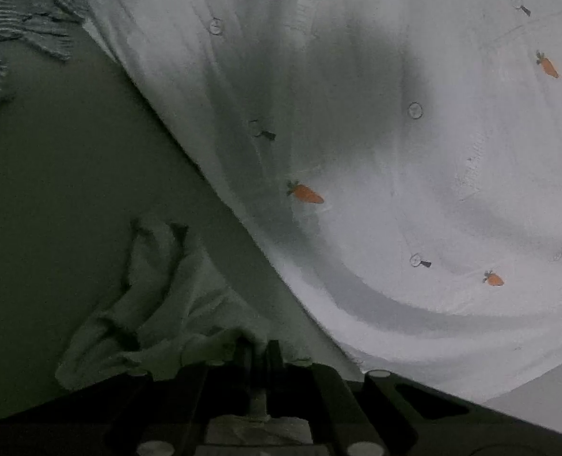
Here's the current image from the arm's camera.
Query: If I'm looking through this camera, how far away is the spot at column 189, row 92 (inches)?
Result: It's 21.3 inches away.
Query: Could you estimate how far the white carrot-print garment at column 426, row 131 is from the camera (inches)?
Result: Roughly 22.1 inches.
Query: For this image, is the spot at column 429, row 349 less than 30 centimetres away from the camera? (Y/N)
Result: N
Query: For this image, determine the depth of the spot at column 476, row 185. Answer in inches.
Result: Roughly 23.7 inches.
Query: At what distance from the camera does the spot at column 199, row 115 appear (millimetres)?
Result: Approximately 562 millimetres.
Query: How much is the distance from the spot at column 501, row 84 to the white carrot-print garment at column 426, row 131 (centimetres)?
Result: It comes to 18.3 centimetres.
